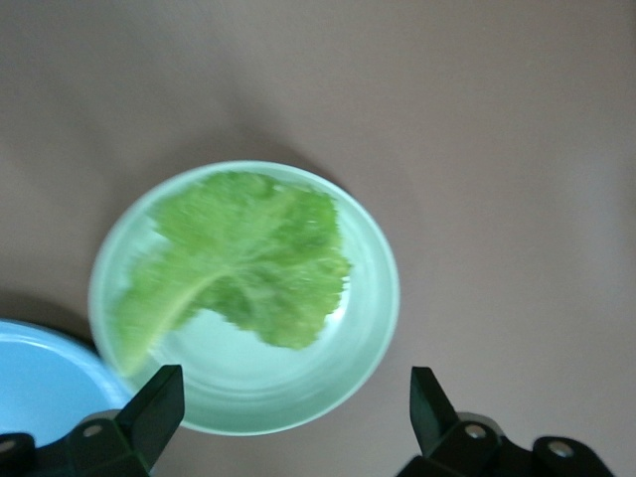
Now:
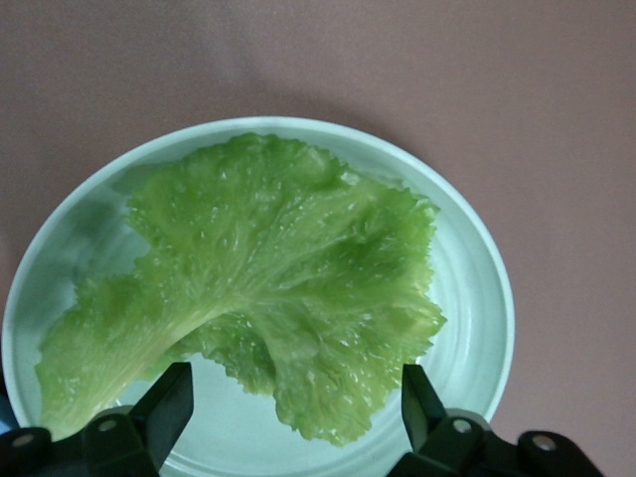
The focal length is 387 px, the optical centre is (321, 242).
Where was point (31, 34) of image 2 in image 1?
[89, 133]
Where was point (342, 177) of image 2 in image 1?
[275, 188]
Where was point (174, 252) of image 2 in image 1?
[185, 245]
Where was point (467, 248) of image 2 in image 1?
[358, 221]
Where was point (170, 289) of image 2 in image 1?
[184, 267]
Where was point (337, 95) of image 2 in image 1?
[267, 141]
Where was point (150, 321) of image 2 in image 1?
[175, 288]
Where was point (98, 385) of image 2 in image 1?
[150, 329]
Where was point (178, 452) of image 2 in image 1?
[202, 376]
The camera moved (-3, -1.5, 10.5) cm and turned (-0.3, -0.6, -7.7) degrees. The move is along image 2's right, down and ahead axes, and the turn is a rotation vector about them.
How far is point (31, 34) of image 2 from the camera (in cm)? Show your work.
In image 1: (89, 133)
Lens distortion: small
Corrected for the turn = (89, 133) rotated by (0.3, 0.6, 7.7) degrees = (111, 102)
Shift in x = 111 - 31 = 80 px
Pixels from centre = 111 - 321 = -210 px
Depth = (focal length * move right - pixels from centre * move ahead) / shift = (387 * (-3) - (-210) * 10.5) / 80 = (-1161 - (-2205)) / 80 = 1044 / 80 = 13.1 cm
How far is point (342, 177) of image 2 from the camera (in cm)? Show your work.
In image 1: (275, 188)
Lens distortion: small
Corrected for the turn = (275, 188) rotated by (0.3, 0.6, 7.7) degrees = (287, 181)
Shift in x = 287 - 342 = -55 px
Pixels from centre = 287 - 321 = -34 px
Depth = (focal length * move right - pixels from centre * move ahead) / shift = (387 * (-3) - (-34) * 10.5) / (-55) = (-1161 - (-357)) / (-55) = -804 / (-55) = 14.6 cm
